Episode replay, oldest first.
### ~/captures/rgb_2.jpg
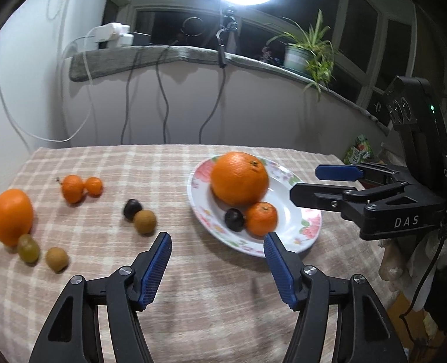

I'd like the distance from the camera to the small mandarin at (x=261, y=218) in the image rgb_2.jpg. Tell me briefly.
Around 184 mm.
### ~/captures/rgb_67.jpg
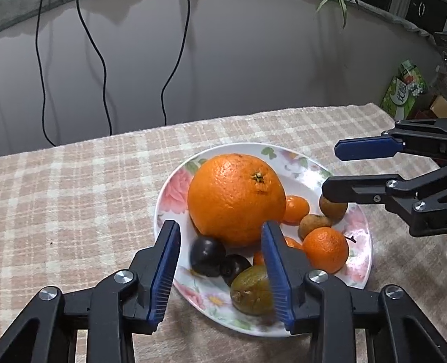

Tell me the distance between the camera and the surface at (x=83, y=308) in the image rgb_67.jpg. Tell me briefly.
Roughly 67 mm.
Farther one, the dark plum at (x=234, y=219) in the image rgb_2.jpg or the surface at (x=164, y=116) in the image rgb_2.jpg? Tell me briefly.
Looks like the surface at (x=164, y=116) in the image rgb_2.jpg.
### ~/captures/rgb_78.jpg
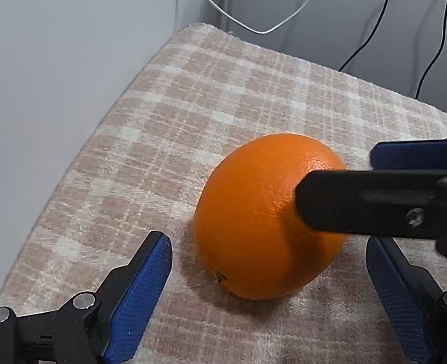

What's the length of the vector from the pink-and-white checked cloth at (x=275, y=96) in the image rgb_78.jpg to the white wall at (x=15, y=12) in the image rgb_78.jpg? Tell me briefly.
Around 191 mm.
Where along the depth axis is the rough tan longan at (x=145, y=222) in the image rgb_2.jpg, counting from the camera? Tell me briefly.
Roughly 168 mm from the viewpoint.
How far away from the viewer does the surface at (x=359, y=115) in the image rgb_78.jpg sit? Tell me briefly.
Roughly 240 mm.
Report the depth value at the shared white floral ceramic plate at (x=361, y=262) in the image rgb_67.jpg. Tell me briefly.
It's about 178 mm away.
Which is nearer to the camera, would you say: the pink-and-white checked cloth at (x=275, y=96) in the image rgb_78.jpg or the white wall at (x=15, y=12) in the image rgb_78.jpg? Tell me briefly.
The white wall is nearer the lens.
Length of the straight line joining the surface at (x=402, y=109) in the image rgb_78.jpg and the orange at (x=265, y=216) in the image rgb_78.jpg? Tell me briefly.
It comes to 228 mm.
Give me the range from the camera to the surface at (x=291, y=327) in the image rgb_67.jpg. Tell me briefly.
Maybe 70 mm.
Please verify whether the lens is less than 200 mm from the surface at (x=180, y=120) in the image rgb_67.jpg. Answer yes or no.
No
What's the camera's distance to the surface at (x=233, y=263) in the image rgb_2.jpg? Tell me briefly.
It's roughly 171 mm from the lens.
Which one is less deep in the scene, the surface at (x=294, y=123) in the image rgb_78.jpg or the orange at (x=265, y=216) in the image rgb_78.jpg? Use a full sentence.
The orange at (x=265, y=216) in the image rgb_78.jpg is nearer the lens.
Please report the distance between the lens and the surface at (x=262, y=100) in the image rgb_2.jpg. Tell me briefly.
501 mm.
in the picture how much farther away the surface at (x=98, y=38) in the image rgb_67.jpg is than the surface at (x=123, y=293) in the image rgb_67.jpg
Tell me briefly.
Around 263 mm, I think.
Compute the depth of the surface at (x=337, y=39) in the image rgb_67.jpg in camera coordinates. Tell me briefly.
Close to 509 mm.
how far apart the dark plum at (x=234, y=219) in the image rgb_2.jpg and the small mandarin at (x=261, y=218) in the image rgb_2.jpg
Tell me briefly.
Best guess: 29 mm.
